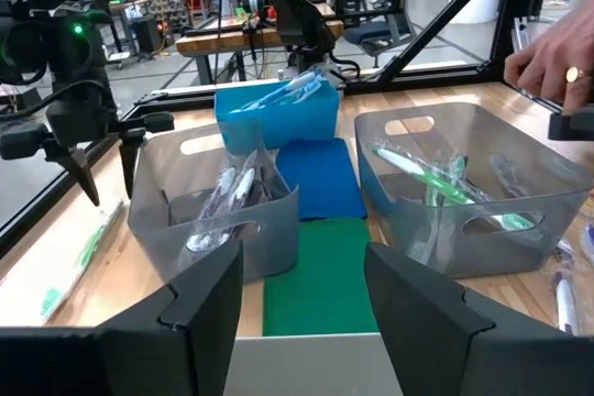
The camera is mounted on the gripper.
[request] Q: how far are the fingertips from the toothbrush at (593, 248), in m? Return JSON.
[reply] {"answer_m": 0.334}
